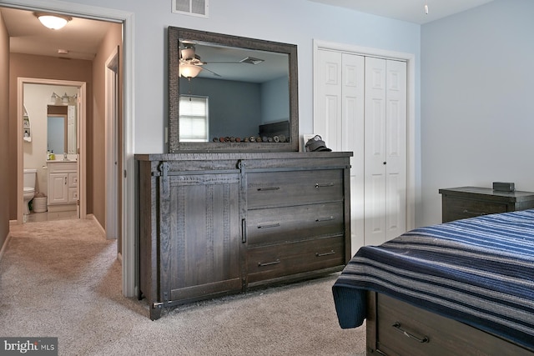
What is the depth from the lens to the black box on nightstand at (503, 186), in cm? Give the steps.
Opposite edges: (492, 186), (515, 187)
Real size parallel to the image plane ~ 20.5 cm
Size in the image = sqrt((515 - 492)**2 + (187 - 186)**2) = 23 px
Focal length ~ 390 px
Depth = focal length * real size / size in the image = 390 * 20.5 / 23 = 347.6 cm
